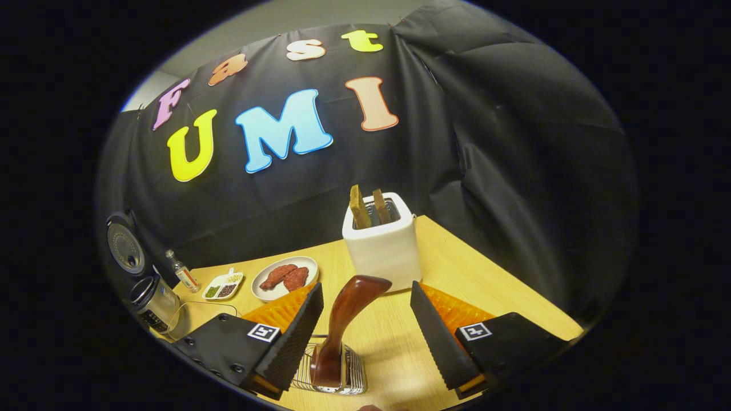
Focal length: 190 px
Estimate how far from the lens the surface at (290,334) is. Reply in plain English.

0.065m from the camera.

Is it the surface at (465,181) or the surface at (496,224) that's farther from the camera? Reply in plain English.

It's the surface at (465,181).

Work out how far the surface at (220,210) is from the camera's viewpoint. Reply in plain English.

Looks like 0.566m.

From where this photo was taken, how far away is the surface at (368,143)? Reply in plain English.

0.673m from the camera.

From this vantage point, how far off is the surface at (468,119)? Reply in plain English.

Approximately 0.604m.

